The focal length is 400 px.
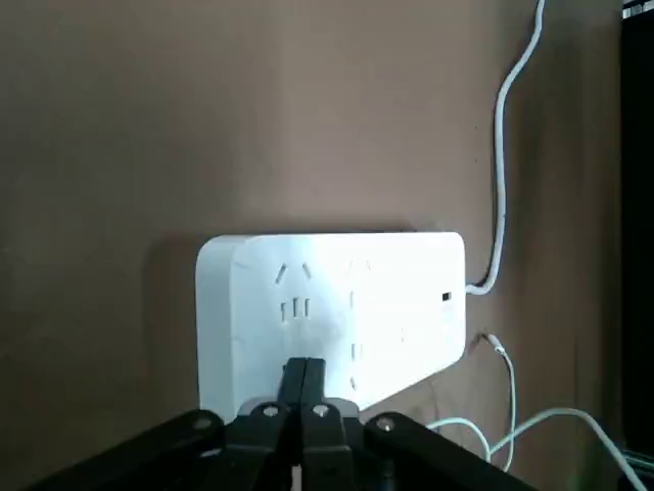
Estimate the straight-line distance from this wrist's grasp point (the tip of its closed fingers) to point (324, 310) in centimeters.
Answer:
3.1

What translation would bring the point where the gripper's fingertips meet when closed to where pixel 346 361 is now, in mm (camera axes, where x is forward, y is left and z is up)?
(27, -17, 0)

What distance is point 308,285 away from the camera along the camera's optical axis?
0.166 metres

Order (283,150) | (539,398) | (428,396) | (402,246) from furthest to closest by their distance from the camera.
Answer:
(539,398)
(428,396)
(402,246)
(283,150)

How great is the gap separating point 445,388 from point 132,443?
0.869ft

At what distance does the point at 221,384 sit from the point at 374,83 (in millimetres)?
193

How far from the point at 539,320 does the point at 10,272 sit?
520mm

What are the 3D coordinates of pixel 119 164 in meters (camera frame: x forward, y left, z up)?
(0.137, 0.073, 0.030)

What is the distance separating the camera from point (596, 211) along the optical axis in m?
0.761

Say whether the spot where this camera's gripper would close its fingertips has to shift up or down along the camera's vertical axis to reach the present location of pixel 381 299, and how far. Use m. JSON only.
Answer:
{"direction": "up", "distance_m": 0.026}

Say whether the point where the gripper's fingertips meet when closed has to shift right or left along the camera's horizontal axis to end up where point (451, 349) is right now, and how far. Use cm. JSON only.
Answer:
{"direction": "right", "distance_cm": 8.6}

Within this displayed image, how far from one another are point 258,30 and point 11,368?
162 millimetres

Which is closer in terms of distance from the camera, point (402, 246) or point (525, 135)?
point (402, 246)

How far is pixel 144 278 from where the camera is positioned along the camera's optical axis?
5.66 inches

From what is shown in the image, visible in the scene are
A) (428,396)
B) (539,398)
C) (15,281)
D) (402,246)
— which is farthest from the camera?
(539,398)

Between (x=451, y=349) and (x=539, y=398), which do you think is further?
(x=539, y=398)

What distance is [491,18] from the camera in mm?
378

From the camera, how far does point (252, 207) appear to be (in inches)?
7.02

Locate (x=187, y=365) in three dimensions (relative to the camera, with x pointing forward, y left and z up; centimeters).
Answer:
(15.6, 5.6, -4.5)

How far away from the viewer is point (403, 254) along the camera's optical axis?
0.704 ft

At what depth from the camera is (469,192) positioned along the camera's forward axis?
13.51 inches

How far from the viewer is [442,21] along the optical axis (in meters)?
0.309

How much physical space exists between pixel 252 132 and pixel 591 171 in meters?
0.752

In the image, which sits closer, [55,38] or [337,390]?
[55,38]

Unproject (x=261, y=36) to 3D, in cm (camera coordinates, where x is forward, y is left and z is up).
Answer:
(18.2, 3.1, 9.9)

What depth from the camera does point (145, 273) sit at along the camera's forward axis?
144mm

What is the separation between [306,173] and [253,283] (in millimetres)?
77
